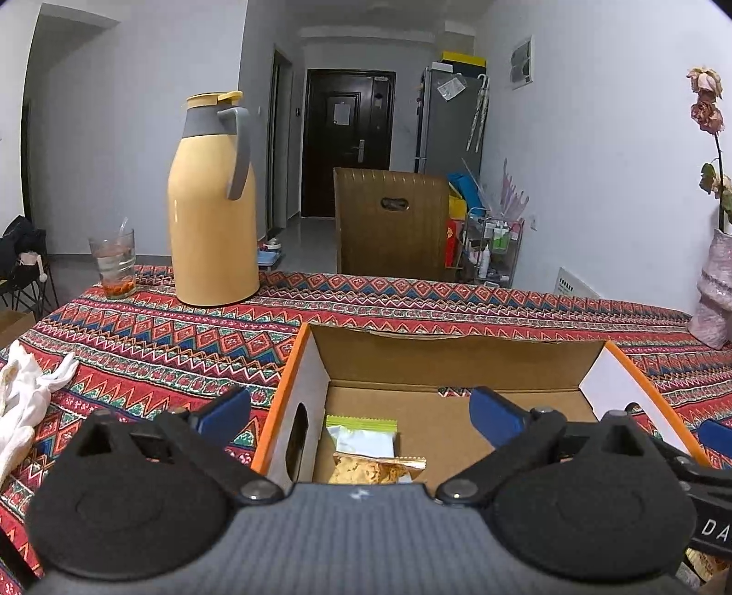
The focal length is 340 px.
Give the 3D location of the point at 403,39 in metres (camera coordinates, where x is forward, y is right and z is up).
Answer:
(3.601, 0.504, 3.413)

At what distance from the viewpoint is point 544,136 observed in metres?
1.58

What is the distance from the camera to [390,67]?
390.8cm

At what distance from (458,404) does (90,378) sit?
0.41 metres

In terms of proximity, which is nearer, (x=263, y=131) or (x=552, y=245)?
(x=552, y=245)

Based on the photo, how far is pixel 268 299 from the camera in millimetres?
514

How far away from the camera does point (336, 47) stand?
12.374 feet

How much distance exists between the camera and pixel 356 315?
0.49 m

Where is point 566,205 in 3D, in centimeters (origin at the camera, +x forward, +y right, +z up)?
(140.8, 95.9, 44.2)

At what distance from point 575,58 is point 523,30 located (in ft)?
2.68

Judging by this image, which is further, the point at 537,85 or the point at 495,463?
the point at 537,85

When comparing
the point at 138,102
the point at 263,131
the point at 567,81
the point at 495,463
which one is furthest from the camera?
the point at 263,131

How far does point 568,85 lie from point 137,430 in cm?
192.0

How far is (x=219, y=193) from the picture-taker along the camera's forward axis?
41.9 centimetres

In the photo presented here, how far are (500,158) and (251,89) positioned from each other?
6.896ft

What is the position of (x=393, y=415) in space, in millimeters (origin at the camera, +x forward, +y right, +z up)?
(305, 26, -109)

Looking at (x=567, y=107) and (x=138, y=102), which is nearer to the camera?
(x=567, y=107)

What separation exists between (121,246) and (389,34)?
455.3cm

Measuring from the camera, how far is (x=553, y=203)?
152.4 cm

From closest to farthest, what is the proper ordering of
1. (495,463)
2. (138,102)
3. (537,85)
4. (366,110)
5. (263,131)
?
(495,463) → (537,85) → (138,102) → (263,131) → (366,110)

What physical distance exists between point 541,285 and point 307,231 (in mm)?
2959

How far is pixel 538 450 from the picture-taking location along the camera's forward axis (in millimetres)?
72

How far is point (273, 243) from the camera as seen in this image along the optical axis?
3087 mm
